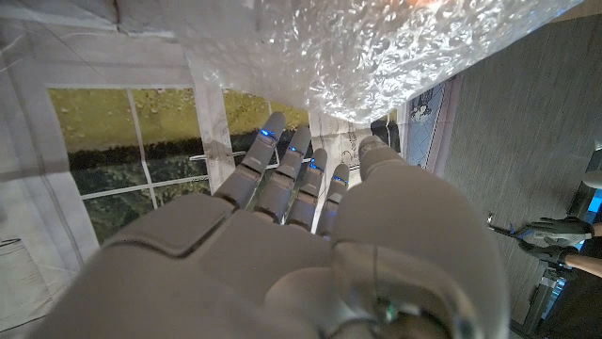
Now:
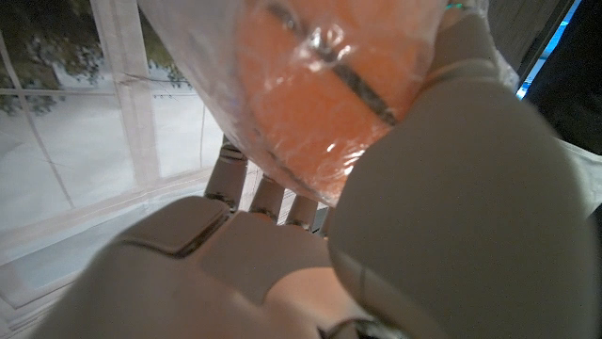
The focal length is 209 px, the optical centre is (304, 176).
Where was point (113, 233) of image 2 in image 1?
out of view
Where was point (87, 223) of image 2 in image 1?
out of view
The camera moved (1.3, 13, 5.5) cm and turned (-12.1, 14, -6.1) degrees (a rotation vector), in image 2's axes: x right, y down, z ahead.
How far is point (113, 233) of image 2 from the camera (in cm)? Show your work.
Same point in image 1: out of view, so can't triangulate
Depth ≈ 36.8 cm
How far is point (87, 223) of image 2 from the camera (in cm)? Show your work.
Same point in image 1: out of view, so can't triangulate
Depth ≈ 33.1 cm
